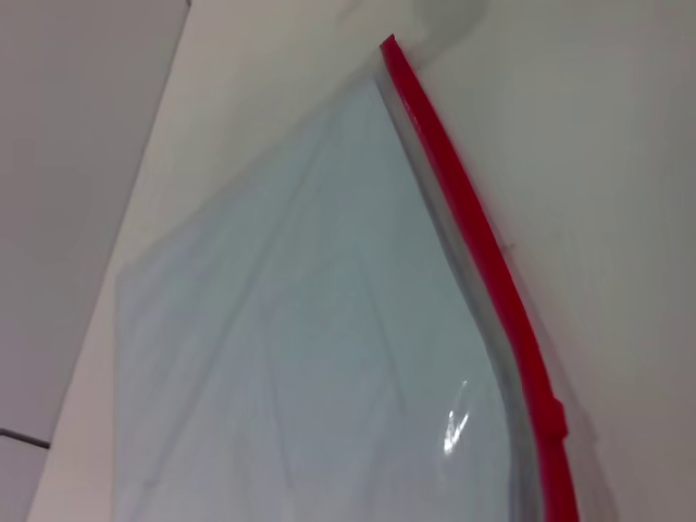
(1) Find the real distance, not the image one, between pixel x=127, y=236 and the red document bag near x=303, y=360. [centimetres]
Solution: 25.5 cm
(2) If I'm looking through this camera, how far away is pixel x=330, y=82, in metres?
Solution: 0.402 m
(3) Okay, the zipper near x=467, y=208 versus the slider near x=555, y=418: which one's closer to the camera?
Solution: The slider
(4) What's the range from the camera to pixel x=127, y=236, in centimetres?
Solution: 51.6 cm
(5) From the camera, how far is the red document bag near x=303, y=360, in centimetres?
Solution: 31.9 cm
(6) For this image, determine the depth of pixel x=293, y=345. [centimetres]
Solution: 32.9 cm
